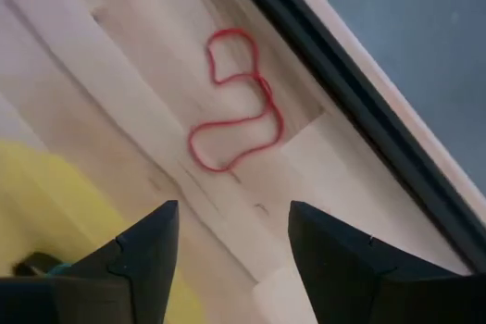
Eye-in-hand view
To line the gripper up with the black frame rail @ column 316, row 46, it should move 6 cm right and 6 cm up.
In camera coordinates, the black frame rail has a depth of 20 cm.
